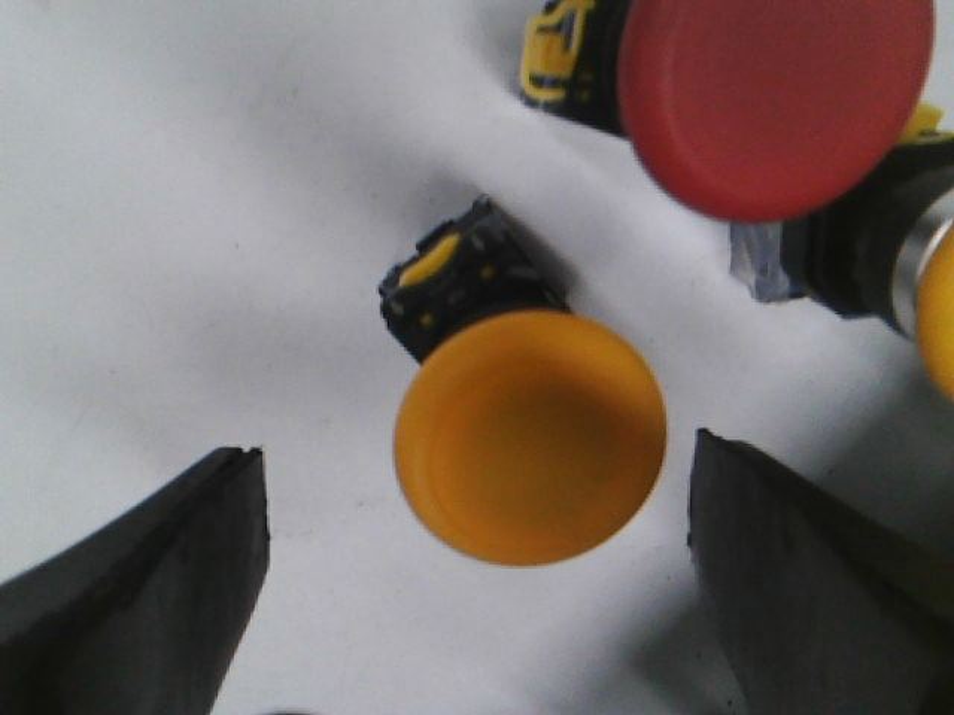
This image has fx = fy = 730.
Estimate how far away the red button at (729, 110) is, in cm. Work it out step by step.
Actual size ≈ 3.7 cm
Opposite edges: (620, 110), (911, 110)
Apparent size = 911 - 620 = 291 px
Distance = focal length × actual size / apparent size = 730 × 3.7 / 291 = 9.3 cm
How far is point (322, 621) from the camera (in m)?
0.201
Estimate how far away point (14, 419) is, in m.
0.170
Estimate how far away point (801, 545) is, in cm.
9.0
